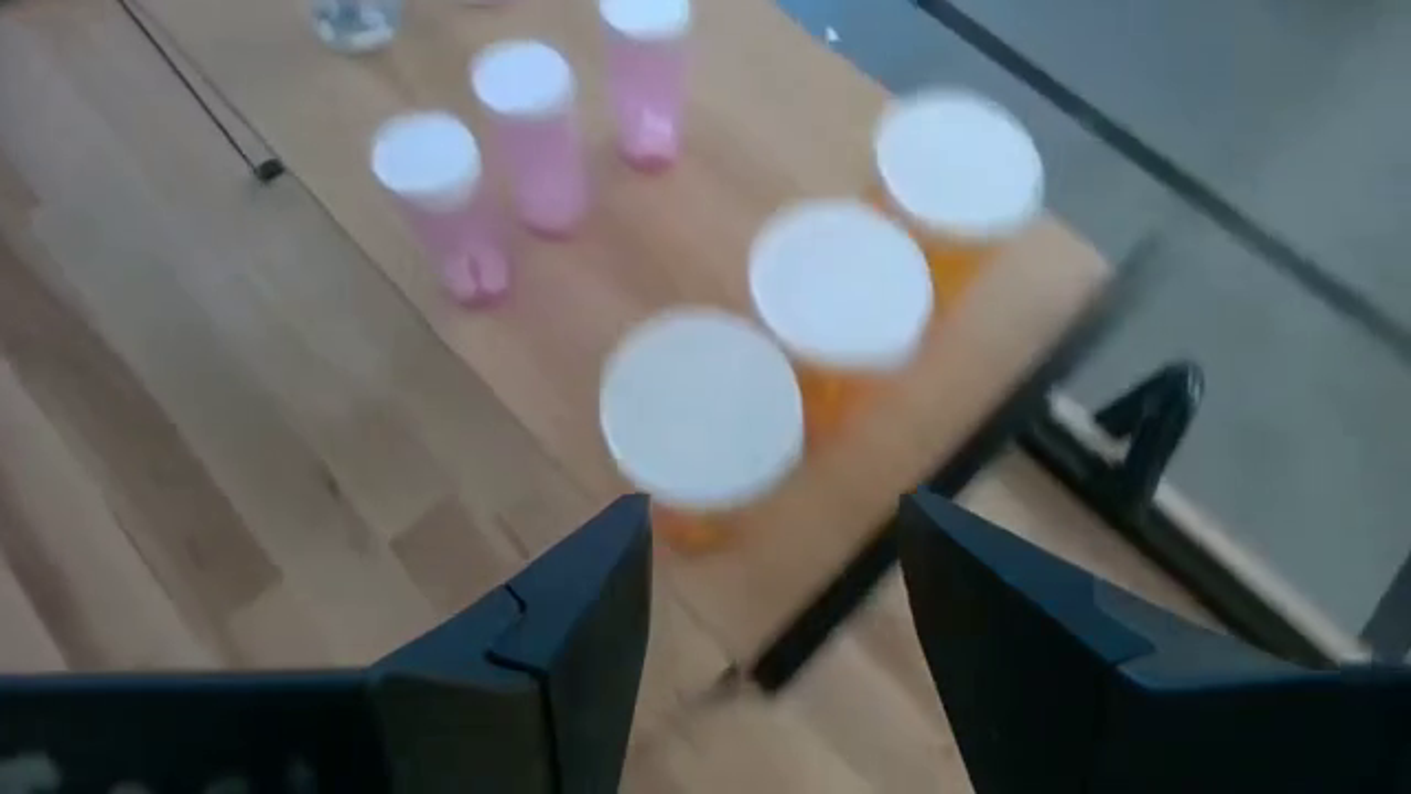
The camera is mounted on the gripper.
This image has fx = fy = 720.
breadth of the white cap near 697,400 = 4.4 cm
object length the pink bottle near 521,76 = 6.0 cm
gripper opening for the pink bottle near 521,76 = 2.6 cm
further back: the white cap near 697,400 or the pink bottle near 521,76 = the pink bottle
